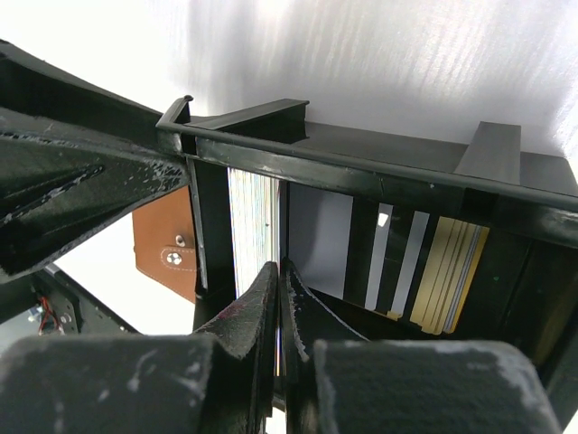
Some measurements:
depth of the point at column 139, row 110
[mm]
170 millimetres
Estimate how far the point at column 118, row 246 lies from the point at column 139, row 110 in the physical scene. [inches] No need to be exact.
8 inches
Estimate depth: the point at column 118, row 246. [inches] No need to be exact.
13 inches
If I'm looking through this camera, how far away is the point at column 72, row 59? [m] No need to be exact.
0.26 metres
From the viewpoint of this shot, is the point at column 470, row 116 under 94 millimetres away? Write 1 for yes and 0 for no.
0
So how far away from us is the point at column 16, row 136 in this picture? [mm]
114 millimetres
